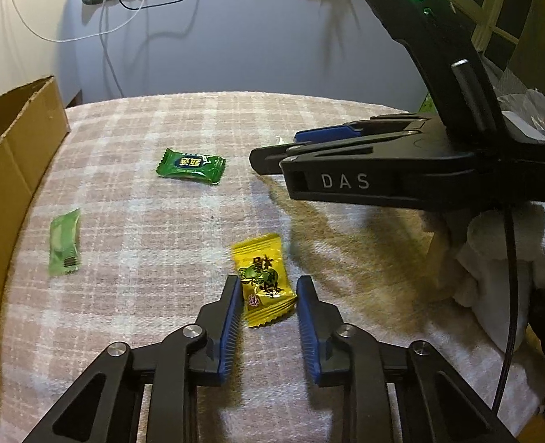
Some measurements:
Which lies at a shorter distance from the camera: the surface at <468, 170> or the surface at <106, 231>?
The surface at <468, 170>
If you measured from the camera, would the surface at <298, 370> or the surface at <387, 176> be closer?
The surface at <387, 176>
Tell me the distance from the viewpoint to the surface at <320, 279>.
13.9 cm
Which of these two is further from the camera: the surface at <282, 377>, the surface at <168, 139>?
The surface at <168, 139>
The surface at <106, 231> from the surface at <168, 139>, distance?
9.7 cm
